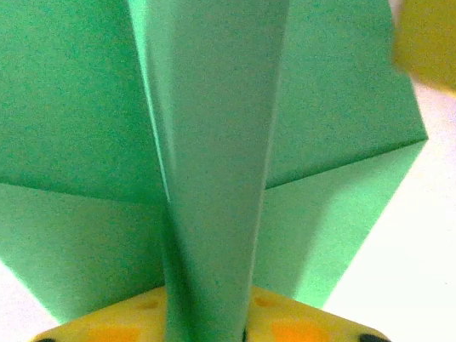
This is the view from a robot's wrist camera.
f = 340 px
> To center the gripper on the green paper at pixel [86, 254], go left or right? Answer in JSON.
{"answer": "left"}
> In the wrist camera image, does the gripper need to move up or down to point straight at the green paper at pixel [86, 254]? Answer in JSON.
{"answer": "up"}
